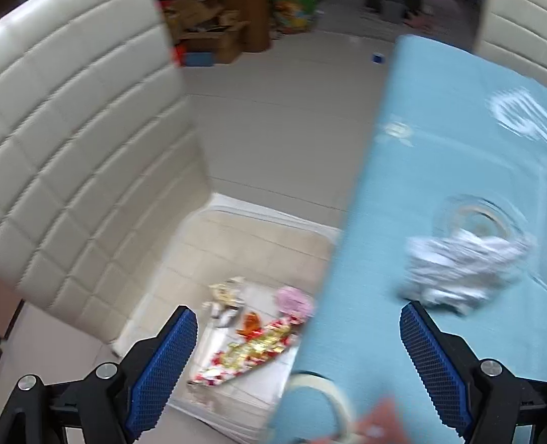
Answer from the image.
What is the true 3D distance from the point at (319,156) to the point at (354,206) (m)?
Approximately 1.15 m
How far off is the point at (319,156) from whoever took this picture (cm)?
Approximately 135 cm
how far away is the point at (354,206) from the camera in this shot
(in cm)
Approximately 25 cm
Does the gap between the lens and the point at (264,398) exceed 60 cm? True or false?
False
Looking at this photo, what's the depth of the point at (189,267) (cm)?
Approximately 55 cm
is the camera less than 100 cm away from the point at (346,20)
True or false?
False
